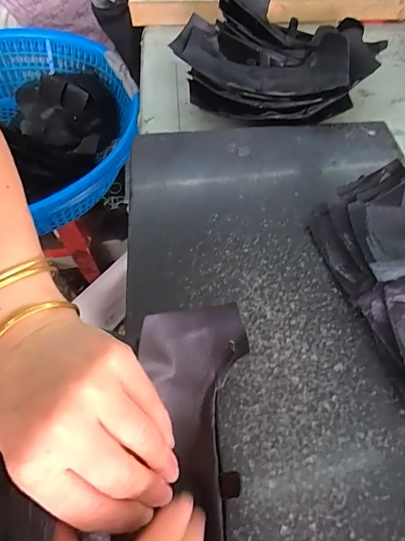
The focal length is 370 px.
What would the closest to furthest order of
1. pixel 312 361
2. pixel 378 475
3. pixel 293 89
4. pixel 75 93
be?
pixel 378 475
pixel 312 361
pixel 293 89
pixel 75 93

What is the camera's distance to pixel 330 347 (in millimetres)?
286

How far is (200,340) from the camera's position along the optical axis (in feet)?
0.83

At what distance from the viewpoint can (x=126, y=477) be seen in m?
0.20

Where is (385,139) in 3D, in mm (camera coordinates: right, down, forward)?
(218, -156, 404)

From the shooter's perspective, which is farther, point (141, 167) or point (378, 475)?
point (141, 167)

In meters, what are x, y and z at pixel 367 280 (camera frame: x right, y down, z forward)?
(0.133, 0.007, 0.289)

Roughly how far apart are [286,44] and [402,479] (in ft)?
1.54

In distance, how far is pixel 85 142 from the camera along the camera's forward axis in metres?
0.72

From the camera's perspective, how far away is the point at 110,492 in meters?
0.21

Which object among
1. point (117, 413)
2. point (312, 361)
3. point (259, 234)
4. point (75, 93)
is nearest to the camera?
point (117, 413)

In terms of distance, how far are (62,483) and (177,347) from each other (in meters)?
0.09

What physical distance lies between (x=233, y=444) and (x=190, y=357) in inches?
2.49

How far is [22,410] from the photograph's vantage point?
20.6cm

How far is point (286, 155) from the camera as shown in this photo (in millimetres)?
395

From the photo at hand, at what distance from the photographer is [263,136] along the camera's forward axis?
0.41 meters

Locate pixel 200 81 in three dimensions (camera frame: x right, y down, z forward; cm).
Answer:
(-0.1, -22.8, 42.7)

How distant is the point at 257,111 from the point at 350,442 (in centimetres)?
34.3

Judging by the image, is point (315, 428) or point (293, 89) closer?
point (315, 428)

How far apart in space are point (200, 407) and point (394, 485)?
0.13 metres

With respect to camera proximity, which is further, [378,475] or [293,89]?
[293,89]

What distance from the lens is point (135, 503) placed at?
225 mm

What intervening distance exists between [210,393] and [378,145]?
1.081 ft
